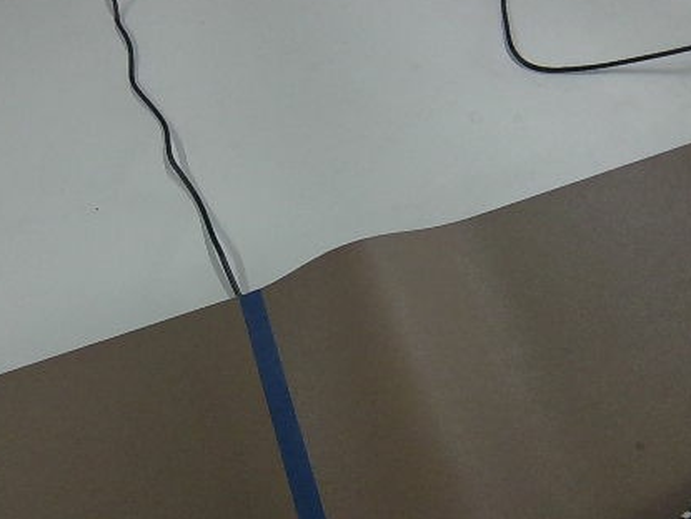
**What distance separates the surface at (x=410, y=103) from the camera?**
It's about 20.7 inches away.

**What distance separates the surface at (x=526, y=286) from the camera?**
It's about 12.6 inches away.

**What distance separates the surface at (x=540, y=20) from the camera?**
It's about 21.6 inches away.

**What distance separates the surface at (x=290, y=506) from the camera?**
It's about 11.2 inches away.

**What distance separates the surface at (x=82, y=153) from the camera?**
It's about 21.4 inches away.

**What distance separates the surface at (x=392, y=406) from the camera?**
It's about 11.8 inches away.

